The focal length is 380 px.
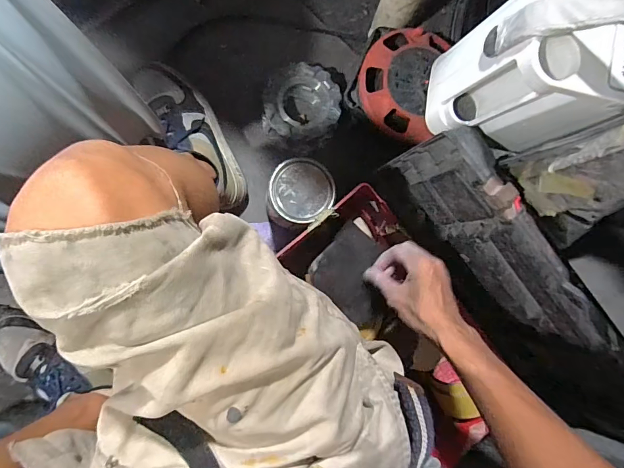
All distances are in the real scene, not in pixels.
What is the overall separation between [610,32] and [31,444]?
0.64m

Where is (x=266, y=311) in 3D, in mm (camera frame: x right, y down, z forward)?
(-30, 51, 246)

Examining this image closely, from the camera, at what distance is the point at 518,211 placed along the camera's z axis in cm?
38.6

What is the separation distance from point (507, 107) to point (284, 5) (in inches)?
20.60

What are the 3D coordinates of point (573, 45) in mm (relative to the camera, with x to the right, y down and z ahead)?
(200, -144, 300)

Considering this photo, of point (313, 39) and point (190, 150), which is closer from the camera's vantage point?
point (190, 150)

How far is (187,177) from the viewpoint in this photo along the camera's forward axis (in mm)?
295

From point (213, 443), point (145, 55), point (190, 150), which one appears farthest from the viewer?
point (145, 55)

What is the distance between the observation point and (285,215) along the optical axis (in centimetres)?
56.0

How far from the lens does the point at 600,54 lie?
0.31 meters

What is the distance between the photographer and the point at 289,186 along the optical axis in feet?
1.85

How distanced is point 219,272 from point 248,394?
3.44 inches

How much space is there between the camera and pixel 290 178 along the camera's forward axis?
1.851ft

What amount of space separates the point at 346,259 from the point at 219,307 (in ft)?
1.24

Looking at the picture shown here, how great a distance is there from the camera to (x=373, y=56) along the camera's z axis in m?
0.64

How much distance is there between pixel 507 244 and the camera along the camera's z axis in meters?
0.43

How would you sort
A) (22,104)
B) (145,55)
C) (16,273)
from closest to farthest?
(16,273)
(22,104)
(145,55)

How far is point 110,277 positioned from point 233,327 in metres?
0.07

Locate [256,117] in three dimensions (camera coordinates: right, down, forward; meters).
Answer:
(-0.101, -0.208, 0.678)

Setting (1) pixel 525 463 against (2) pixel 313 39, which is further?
(2) pixel 313 39

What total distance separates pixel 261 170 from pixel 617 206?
0.59m

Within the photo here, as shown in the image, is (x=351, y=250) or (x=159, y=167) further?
(x=351, y=250)

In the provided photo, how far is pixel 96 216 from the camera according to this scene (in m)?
0.19
